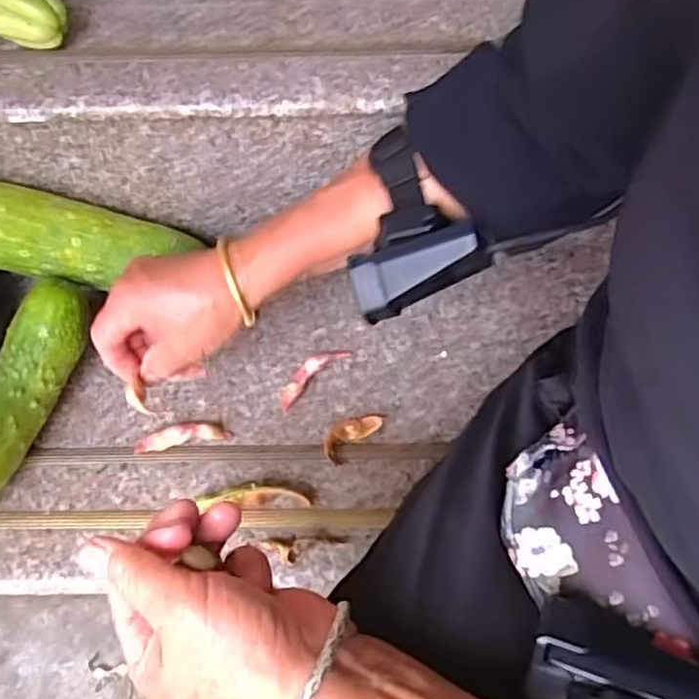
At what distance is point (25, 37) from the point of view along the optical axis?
0.40 m

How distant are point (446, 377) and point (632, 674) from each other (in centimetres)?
30.1

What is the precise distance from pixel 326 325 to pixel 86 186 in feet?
0.71

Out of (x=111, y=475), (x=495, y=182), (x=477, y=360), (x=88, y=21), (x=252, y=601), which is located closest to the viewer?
(x=252, y=601)

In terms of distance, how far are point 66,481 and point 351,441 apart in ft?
0.70

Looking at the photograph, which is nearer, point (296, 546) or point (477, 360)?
point (296, 546)

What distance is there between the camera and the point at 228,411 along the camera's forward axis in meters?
0.51

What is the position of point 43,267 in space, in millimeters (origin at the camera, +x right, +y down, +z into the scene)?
(-224, -60, 462)

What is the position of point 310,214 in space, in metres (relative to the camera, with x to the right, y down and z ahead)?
(-0.025, -0.080, 0.397)

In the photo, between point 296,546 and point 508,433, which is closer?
point 508,433

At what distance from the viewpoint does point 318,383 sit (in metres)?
0.53

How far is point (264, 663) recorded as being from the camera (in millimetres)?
246

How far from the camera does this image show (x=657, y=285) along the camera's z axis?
8.77 inches

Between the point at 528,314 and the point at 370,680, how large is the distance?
378 millimetres

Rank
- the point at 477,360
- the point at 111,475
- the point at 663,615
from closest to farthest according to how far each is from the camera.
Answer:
1. the point at 663,615
2. the point at 111,475
3. the point at 477,360

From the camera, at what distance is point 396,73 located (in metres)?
0.43

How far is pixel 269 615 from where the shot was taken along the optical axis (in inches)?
10.11

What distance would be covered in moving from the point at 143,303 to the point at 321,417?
6.93 inches

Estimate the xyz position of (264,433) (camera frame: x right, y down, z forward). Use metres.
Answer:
(-0.066, 0.064, 0.502)

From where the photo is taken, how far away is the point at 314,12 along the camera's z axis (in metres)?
0.45

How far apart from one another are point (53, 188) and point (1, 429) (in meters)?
0.18

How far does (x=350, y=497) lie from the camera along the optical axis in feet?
1.60
